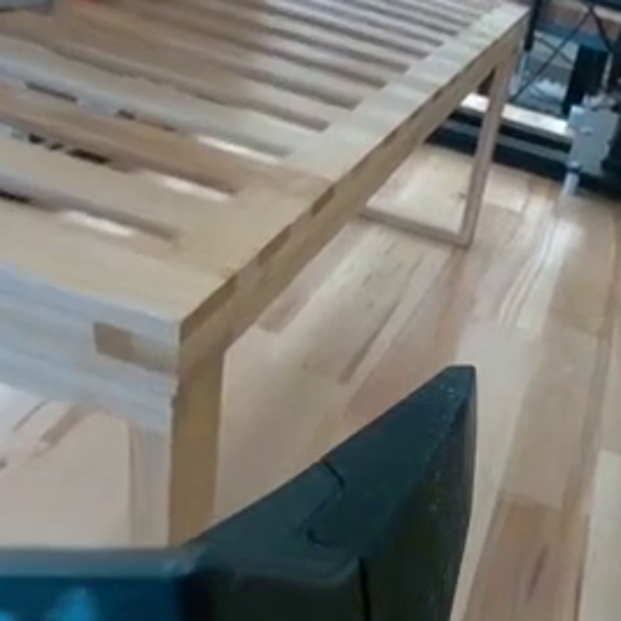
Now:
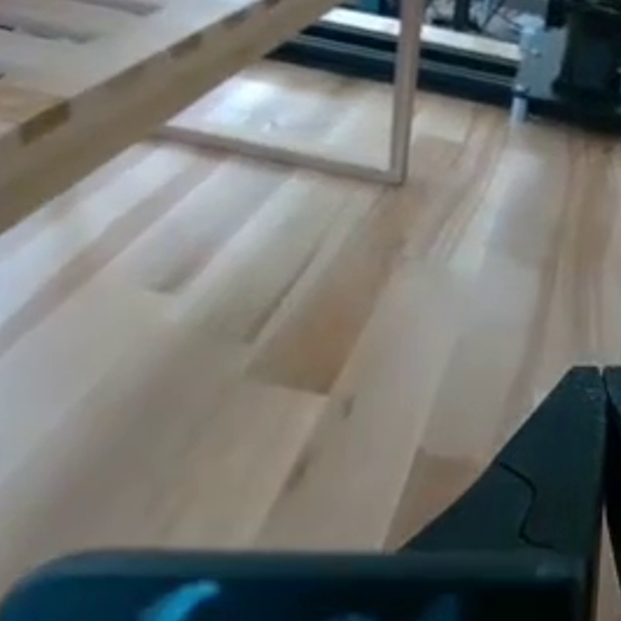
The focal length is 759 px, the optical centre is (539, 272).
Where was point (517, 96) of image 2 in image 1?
[570, 172]
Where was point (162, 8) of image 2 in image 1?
[360, 101]
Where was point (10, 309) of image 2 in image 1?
hidden
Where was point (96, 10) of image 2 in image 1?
[316, 102]
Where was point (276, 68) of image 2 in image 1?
hidden
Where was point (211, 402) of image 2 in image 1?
[315, 434]
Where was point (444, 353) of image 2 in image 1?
[516, 406]
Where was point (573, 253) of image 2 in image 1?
out of view
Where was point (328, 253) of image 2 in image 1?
[407, 305]
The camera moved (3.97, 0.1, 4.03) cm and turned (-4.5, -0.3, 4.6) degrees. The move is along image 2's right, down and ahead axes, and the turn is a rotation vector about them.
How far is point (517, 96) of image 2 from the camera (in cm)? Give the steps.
Same point in image 1: (570, 172)
Lens distortion: small
Without the rotation = (570, 172) rotated by (4.5, 0.3, -4.6) degrees = (564, 108)
Parallax in x = 564 - 517 = 47 px
Pixels from centre = 564 - 539 = 25 px
Depth = (focal length * move right - pixels from centre * move ahead) / parallax = (759 * 3.97 - 25 * 4.03) / 47 = (3013.23 - 100.75) / 47 = 2912.48 / 47 = 62.0 cm
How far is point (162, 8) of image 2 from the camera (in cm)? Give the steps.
Same point in image 1: (360, 101)
Lens distortion: small
Without the rotation = (360, 101) rotated by (4.5, 0.3, -4.6) degrees = (345, 53)
Parallax in x = 345 - 162 = 183 px
Pixels from centre = 345 - 539 = -194 px
Depth = (focal length * move right - pixels from centre * move ahead) / parallax = (759 * 3.97 - (-194) * 4.03) / 183 = (3013.23 - (-781.82)) / 183 = 3795.05 / 183 = 20.7 cm
